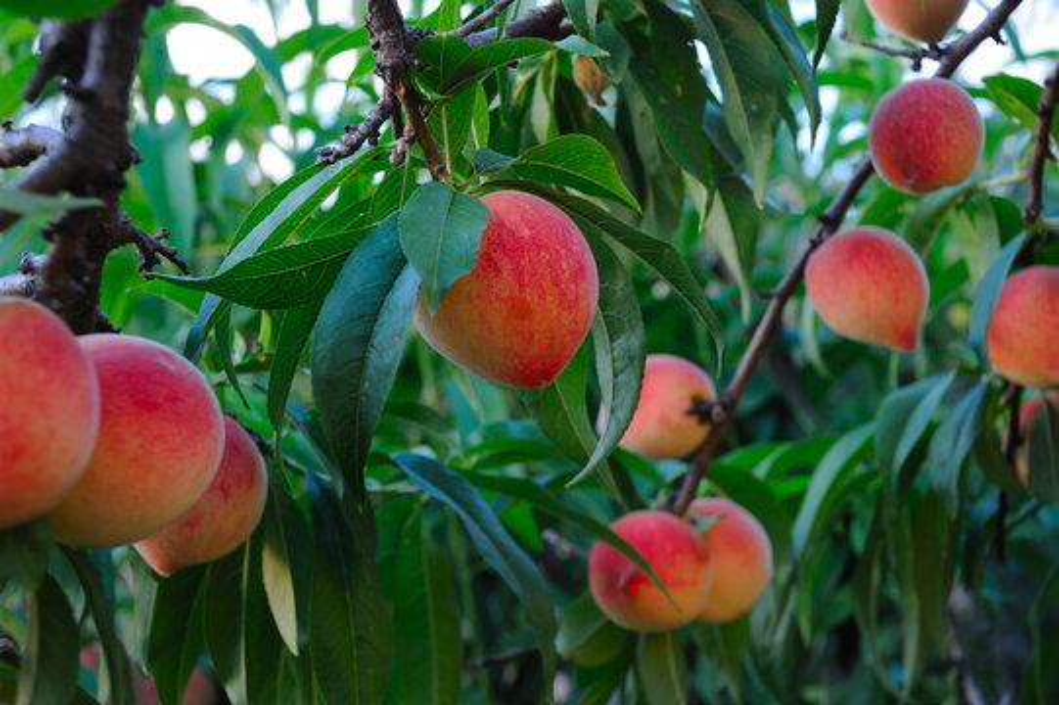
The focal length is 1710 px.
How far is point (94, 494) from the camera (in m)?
0.582
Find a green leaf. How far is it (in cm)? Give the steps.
Position in the image: (361, 347)
Endpoints: (345, 490), (384, 220)
Size in pixels = √((384 - 345)² + (490 - 220)²) = 273 px
Actual size ≈ 9.8 cm
Distance from the camera = focal length × actual size / size in pixels = 1710 × 9.8 / 273 = 61.4 cm
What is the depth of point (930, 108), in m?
0.958
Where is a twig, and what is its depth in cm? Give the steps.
Position in the image: (1042, 149)
Endpoints: (1028, 230), (1058, 61)
Size in pixels = √((1058 - 1028)² + (230 - 61)²) = 172 px
Actual size ≈ 9.3 cm
Distance from the camera = focal length × actual size / size in pixels = 1710 × 9.3 / 172 = 92.5 cm
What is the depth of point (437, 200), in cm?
61.2
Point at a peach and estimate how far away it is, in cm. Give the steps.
Position in the image: (141, 445)
Endpoints: (112, 545), (169, 349)
Size in pixels = √((169 - 112)² + (545 - 349)²) = 204 px
Actual size ≈ 7.0 cm
Distance from the camera = focal length × actual size / size in pixels = 1710 × 7.0 / 204 = 58.7 cm
